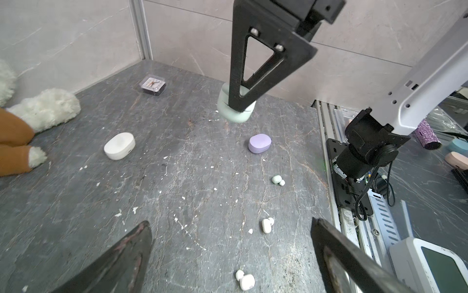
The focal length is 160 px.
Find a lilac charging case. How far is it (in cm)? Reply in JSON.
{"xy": [260, 141], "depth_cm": 40.7}
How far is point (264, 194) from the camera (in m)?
0.34
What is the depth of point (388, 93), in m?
0.29
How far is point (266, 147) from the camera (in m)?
0.40
